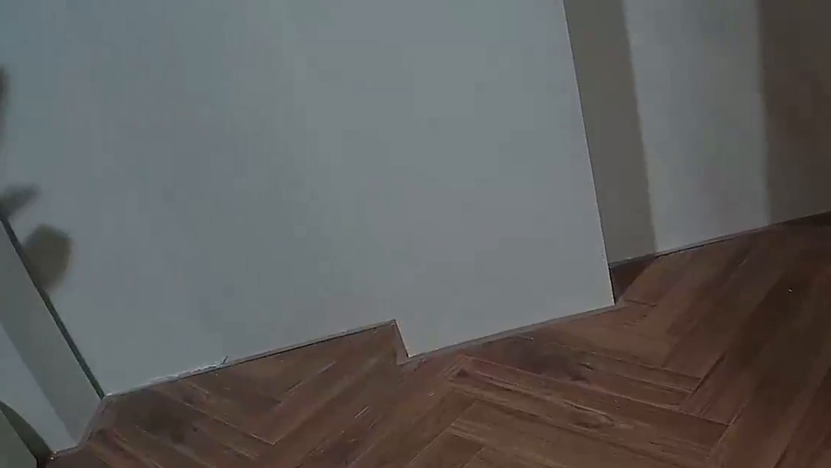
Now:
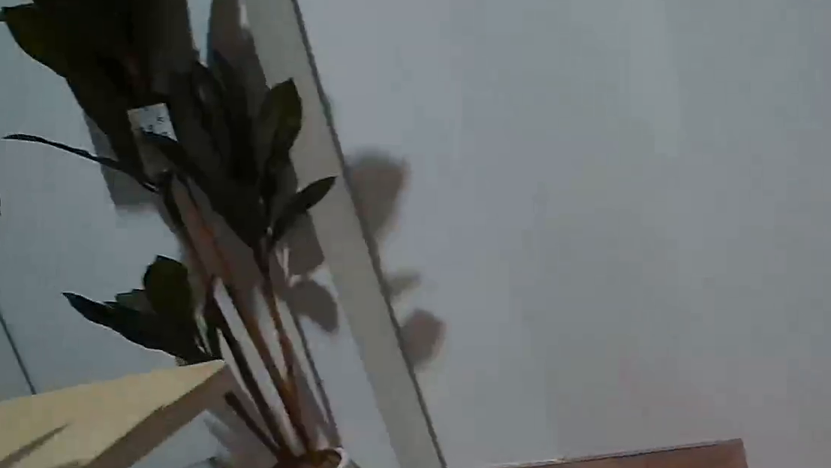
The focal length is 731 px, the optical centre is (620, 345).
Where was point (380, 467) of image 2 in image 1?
[26, 399]
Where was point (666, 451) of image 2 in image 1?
[330, 341]
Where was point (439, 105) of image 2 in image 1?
[34, 2]
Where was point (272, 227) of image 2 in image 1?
out of view
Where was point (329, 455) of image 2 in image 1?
out of view
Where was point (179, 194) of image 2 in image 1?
out of view
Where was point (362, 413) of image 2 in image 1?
out of view
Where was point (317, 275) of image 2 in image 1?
out of view
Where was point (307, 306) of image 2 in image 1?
out of view
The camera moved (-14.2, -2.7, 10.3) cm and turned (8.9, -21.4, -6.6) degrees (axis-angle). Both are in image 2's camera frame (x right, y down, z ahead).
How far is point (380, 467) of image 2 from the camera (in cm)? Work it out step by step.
Match in image 1: (26, 399)
Lens distortion: too large to triangulate
Depth by eye ≈ 171.6 cm
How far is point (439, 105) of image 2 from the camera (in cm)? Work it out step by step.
Match in image 1: (34, 2)
Lens distortion: too large to triangulate
Depth by eye ≈ 157.2 cm
